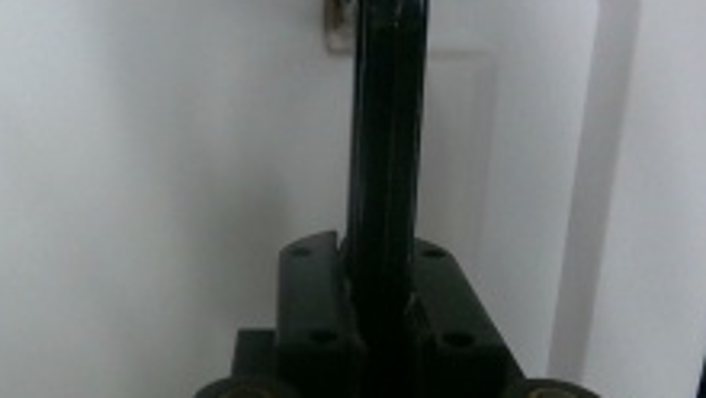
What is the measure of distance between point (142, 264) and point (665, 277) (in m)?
0.155

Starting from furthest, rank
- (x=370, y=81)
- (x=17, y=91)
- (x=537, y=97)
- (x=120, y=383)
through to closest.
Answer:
(x=537, y=97) > (x=120, y=383) > (x=17, y=91) > (x=370, y=81)

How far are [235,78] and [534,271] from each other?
0.340 ft

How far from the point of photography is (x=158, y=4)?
16.2 cm

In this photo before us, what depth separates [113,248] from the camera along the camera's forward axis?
16.9 cm

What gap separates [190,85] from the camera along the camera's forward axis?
6.62 inches

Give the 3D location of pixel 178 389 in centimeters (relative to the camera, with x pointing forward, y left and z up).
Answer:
(18.2, 4.7, -5.2)

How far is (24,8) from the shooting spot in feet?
0.486

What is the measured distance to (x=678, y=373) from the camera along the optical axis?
0.228 m

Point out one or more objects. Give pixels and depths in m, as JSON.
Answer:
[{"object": "lid", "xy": [46, 200], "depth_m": 0.162}]

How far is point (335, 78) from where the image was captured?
178 millimetres

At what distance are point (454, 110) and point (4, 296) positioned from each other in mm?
125

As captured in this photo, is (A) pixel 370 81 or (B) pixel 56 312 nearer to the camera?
(A) pixel 370 81

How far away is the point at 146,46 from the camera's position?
16.3 centimetres

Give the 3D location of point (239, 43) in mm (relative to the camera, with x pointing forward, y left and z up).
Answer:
(170, 28, 37)

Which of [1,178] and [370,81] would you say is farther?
[1,178]

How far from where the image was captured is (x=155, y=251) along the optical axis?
0.567 feet

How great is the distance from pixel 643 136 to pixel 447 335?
15.0cm
